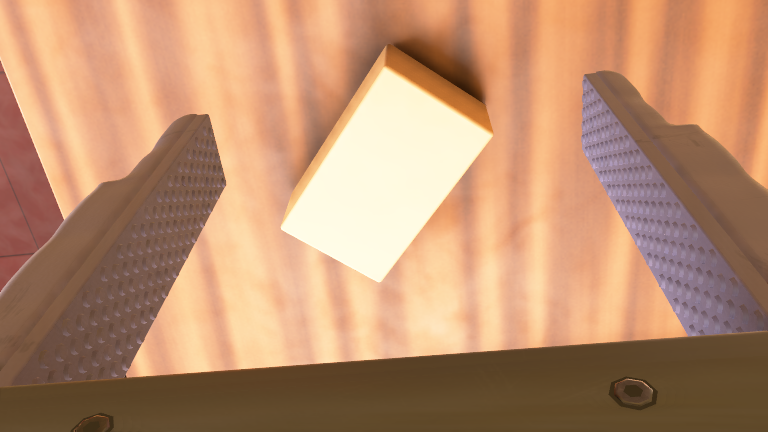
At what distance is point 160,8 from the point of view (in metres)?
0.332

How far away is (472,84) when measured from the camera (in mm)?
344

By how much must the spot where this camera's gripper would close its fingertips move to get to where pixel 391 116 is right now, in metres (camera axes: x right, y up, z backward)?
(0.000, 0.020, -0.105)

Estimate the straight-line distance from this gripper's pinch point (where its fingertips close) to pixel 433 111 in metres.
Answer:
0.107

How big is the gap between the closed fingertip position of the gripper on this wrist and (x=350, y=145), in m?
0.115

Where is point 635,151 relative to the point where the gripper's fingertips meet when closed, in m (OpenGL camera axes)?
(0.051, -0.011, 0.057)

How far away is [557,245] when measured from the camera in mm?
388

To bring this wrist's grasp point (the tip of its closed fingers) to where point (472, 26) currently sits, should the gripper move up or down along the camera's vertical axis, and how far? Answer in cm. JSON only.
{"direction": "up", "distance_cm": 6.6}

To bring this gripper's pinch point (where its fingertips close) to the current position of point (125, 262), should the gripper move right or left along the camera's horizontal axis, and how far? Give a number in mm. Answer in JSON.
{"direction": "left", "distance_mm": 57}

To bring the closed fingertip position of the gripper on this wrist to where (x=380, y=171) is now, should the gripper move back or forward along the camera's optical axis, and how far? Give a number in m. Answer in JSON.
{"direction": "forward", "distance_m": 0.119}

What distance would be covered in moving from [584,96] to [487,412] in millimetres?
143

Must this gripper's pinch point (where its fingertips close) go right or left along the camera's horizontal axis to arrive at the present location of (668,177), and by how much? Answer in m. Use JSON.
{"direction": "right", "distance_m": 0.052}

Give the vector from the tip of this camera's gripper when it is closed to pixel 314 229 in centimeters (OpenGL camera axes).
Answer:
(-3.8, -3.2, -13.5)

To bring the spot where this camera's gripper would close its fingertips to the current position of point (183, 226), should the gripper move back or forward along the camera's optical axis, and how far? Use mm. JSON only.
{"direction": "back", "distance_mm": 31}

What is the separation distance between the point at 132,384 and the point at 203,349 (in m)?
0.366

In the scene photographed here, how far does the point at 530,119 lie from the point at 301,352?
20.2 centimetres

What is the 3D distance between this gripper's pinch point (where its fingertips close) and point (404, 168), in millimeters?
118

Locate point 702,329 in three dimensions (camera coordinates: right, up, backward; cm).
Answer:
(5.6, -2.0, -12.1)

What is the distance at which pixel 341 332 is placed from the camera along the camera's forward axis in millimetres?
422

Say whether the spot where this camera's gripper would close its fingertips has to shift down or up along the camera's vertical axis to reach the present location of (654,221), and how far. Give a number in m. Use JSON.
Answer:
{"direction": "down", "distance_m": 0.027}
